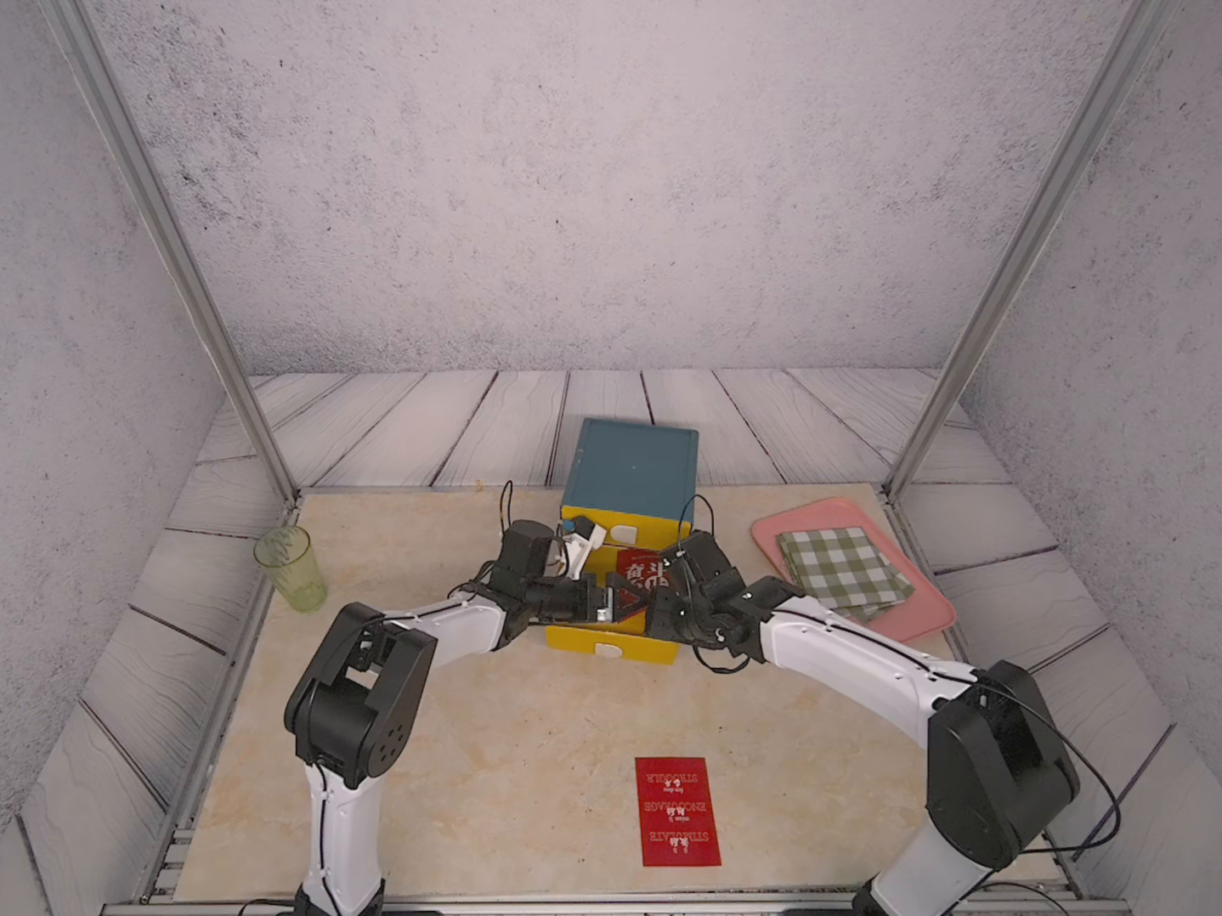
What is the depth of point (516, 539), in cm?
78.6
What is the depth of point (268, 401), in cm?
112.0
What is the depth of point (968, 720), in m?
0.458
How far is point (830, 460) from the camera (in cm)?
123.4
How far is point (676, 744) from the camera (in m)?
0.911
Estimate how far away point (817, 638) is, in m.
0.576
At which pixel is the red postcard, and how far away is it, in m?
(676, 818), 0.842 m
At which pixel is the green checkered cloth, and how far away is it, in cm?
(845, 568), 109.5 cm
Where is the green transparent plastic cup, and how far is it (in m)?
(305, 591), 1.036 m
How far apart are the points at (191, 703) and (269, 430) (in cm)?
48.8
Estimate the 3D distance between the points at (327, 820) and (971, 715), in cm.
53.4
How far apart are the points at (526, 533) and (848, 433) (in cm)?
71.9
